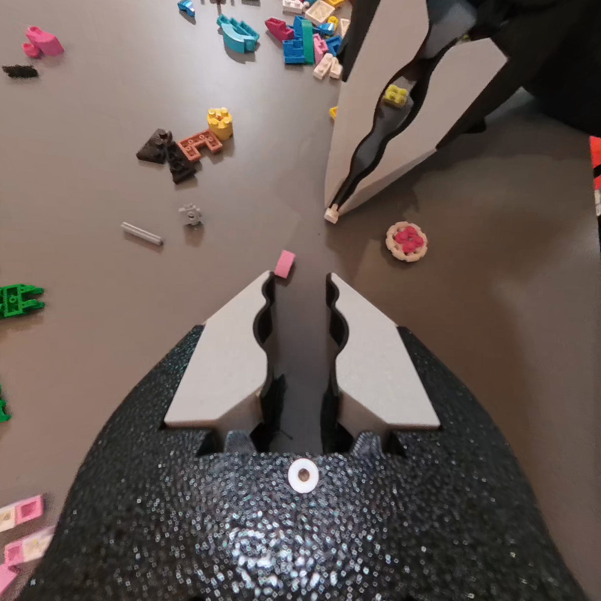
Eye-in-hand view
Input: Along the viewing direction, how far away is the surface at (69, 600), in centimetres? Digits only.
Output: 3.6
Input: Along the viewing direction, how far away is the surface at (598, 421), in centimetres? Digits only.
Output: 16.3
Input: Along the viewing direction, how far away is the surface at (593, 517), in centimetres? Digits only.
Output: 14.7
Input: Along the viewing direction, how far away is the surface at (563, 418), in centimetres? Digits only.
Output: 16.0
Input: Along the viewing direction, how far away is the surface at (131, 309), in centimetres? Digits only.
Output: 13.9
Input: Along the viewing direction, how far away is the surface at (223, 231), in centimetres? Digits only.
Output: 15.8
